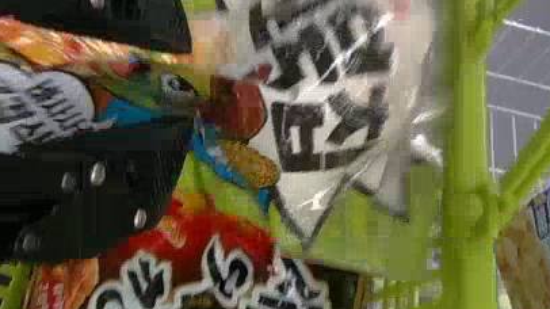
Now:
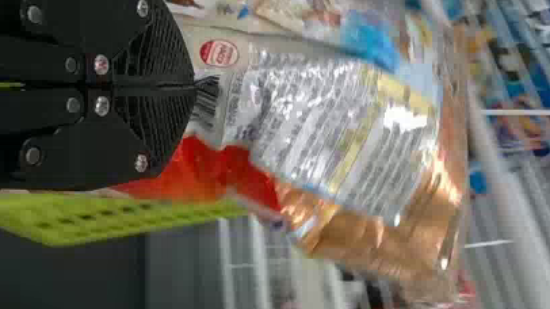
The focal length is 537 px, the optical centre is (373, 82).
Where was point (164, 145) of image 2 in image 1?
on the gripper
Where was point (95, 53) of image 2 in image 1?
moved
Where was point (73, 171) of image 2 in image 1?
on the gripper
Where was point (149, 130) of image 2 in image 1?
on the gripper
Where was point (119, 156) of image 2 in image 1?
on the gripper
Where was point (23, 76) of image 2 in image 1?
on the gripper
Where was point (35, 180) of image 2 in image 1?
on the gripper
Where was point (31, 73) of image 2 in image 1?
on the gripper
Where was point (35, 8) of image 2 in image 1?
on the gripper
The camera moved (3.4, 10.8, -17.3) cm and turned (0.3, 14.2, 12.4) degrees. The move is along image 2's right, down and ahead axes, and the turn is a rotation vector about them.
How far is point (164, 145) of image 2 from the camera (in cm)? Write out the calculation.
Match in image 1: it moves with the camera, so can't triangulate
Depth by eye ≈ 15.8 cm
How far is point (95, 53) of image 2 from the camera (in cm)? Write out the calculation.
Match in image 1: it moved, so can't triangulate
Depth by eye ≈ 12.9 cm
